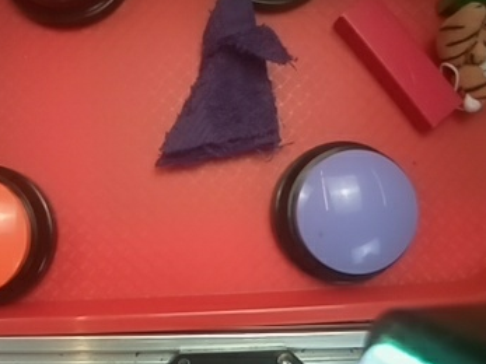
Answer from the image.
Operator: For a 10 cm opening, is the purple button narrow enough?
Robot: yes
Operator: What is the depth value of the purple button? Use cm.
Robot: The purple button sits about 26.0 cm away.
